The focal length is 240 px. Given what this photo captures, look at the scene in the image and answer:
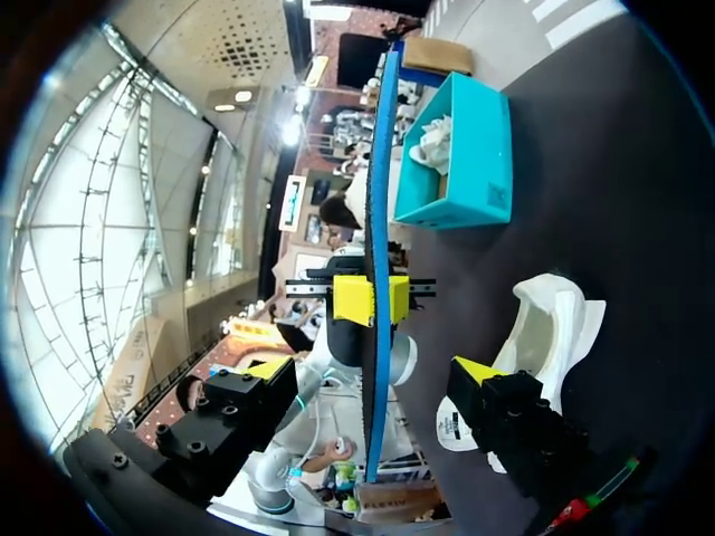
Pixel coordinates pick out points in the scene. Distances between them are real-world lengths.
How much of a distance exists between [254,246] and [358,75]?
561.6 cm

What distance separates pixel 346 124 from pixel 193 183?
395.9 centimetres

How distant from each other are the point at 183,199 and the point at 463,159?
239.68 inches

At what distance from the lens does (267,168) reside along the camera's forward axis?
224.37 inches

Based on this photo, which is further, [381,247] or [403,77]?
[403,77]

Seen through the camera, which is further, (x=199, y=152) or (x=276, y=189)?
(x=276, y=189)

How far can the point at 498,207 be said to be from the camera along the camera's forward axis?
36.5 cm

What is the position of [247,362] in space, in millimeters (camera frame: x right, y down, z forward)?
(-2478, 1725, 3928)

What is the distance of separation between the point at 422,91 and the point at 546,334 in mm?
4853

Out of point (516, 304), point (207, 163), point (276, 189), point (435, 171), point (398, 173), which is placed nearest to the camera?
point (516, 304)

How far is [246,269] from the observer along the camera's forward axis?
656.1 centimetres

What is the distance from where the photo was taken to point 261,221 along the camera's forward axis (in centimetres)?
637.1

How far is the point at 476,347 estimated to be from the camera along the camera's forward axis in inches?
17.05

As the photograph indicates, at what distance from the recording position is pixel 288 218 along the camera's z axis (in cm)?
648.4

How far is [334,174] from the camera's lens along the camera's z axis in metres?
6.037

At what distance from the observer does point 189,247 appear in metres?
4.476

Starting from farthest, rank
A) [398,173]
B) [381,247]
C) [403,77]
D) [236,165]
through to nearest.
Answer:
[236,165] > [403,77] > [398,173] > [381,247]

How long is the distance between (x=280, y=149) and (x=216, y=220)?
267.1 centimetres

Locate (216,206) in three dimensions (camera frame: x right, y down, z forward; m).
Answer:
(-4.230, -1.850, 5.116)

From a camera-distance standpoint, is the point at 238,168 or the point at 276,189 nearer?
the point at 238,168

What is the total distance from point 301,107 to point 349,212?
18.981 ft

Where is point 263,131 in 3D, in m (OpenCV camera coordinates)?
(-3.006, -3.913, 5.030)

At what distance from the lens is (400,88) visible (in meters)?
3.568
